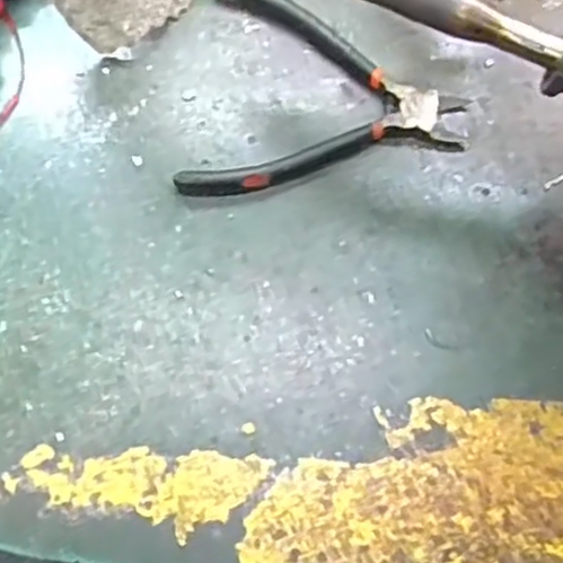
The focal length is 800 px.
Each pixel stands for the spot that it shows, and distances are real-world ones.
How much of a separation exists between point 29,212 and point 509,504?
0.251 m

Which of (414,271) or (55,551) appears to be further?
(414,271)

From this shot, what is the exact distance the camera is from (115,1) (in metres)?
0.370

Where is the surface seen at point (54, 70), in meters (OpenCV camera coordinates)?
(-0.116, -0.108, 0.396)

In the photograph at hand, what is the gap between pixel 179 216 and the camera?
14.94 inches

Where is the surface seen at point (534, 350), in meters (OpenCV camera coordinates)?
(0.115, 0.030, 0.375)

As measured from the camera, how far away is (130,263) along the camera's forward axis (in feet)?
1.220

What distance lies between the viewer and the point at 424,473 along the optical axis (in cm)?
35.7

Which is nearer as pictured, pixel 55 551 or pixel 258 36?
pixel 55 551

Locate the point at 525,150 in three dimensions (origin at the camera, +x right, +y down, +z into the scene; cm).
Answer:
(12.2, -6.6, 40.0)

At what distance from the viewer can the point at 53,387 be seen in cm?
35.6

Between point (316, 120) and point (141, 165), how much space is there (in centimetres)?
9.0

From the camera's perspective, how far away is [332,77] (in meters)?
0.405

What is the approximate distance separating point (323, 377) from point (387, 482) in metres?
0.051

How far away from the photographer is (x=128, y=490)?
1.137ft

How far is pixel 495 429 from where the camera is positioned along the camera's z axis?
36.4 cm

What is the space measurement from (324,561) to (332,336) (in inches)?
3.67

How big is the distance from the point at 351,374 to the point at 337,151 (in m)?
0.107

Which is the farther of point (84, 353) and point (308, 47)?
point (308, 47)

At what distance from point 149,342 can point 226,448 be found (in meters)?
0.058

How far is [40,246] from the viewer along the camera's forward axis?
0.371 metres
